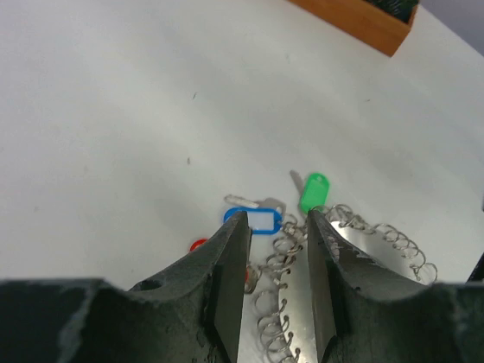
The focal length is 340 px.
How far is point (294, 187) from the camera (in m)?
0.315
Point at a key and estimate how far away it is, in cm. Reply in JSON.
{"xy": [231, 200], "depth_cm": 28.7}
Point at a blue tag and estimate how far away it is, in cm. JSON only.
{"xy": [277, 218], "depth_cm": 28.9}
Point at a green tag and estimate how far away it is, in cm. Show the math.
Position in the image: (315, 191)
Edge pixels: (304, 190), (326, 197)
Size in the image = sqrt((326 - 304)^2 + (197 - 190)^2) = 23 px
Actual size: about 2.2 cm
Depth = focal length * actual size / size in the image = 340 * 2.2 / 23 = 32.5 cm
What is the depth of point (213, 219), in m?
0.273
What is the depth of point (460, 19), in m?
0.639
